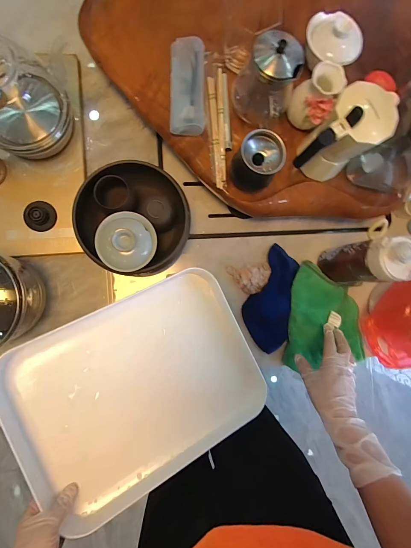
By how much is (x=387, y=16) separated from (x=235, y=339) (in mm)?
681

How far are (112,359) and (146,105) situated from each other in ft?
1.36

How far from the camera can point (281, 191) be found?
47.2 centimetres

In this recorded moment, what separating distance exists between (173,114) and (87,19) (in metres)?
0.21

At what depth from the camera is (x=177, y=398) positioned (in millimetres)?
436

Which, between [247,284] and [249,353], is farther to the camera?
[247,284]

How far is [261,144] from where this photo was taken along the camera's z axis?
401 mm

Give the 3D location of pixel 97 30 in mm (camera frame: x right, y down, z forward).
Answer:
(-175, -394, 441)

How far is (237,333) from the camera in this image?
43.8 centimetres

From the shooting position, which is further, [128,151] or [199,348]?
[128,151]

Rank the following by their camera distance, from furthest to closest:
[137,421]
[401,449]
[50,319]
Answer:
[401,449] → [50,319] → [137,421]

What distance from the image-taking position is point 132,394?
1.388ft

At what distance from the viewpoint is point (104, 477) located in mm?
383

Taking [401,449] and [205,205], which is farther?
[401,449]

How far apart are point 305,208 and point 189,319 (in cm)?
28.8

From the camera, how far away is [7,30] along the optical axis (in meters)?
0.48

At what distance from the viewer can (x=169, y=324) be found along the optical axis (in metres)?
0.45

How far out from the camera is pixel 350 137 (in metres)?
0.36

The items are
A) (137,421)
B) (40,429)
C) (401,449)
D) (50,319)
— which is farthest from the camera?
(401,449)

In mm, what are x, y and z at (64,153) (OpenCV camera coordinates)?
(-255, -217, 493)

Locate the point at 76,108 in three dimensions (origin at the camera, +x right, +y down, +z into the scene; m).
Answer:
(-0.233, -0.299, 0.493)

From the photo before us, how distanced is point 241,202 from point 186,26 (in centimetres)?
31.0

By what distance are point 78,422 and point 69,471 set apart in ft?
0.20
